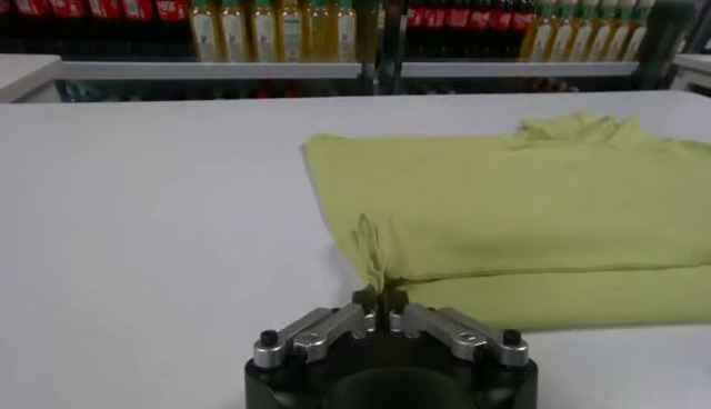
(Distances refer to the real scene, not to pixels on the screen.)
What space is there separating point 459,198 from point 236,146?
0.240m

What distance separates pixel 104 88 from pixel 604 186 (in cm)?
124.2

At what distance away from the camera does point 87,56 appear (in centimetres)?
86.6

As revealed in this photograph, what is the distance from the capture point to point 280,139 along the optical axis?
1.369 ft

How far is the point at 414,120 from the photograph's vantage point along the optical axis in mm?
490

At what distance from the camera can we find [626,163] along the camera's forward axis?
417 mm

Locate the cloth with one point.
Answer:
(372, 255)

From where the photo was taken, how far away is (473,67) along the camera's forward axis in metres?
1.088

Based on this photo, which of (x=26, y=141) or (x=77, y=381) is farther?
(x=26, y=141)

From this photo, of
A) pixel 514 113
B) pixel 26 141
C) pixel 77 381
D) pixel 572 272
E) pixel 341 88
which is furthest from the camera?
pixel 341 88

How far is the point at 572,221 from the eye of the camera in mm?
310

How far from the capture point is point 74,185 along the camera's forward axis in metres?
0.315

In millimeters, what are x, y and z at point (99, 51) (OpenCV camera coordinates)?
(-614, -379, 869)

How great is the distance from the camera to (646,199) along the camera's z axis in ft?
1.159

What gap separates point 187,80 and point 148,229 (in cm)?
100.0

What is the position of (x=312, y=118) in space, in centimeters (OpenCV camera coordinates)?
(-5.5, -11.8, 47.2)

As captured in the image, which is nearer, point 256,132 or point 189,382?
point 189,382

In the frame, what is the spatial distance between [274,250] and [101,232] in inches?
5.12
